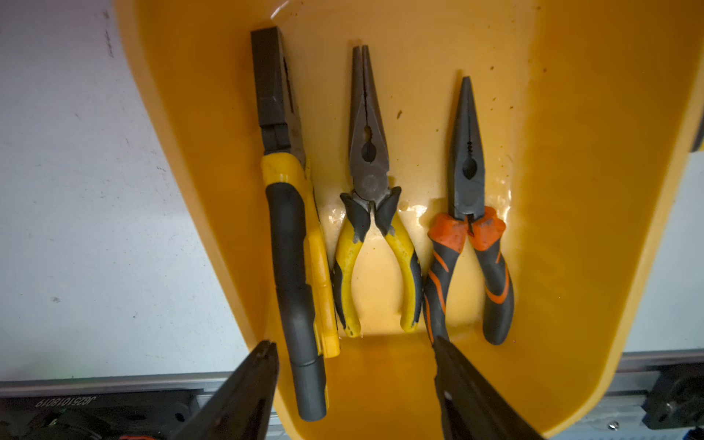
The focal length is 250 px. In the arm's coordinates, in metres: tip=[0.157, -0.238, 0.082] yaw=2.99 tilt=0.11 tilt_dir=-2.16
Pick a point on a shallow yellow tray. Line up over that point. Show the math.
Shallow yellow tray: pixel (563, 190)
Spot straight below the gripper: (347, 266)
Offset right in the picture ≈ 0.109 m
Offset up in the picture ≈ 0.048 m
Picture right, in the arm's axes = (cos(yaw), sin(yaw)) = (cos(2.99), sin(2.99)) = (-0.989, 0.151)
Picture up, in the arm's axes = (-sin(yaw), cos(yaw)) = (-0.151, -0.989)
Move = offset right × picture right + offset up × picture up = 0.109 × (-0.989, 0.151) + 0.048 × (-0.151, -0.989) = (-0.115, -0.031) m
Goal = tip + move = (0.157, -0.238) + (-0.115, -0.031) = (0.042, -0.269) m
Length of the move = √((-0.115)² + (-0.031)²) = 0.119 m
Lined up before the move (within 0.02 m)? 0.119 ≥ 0.02, so no
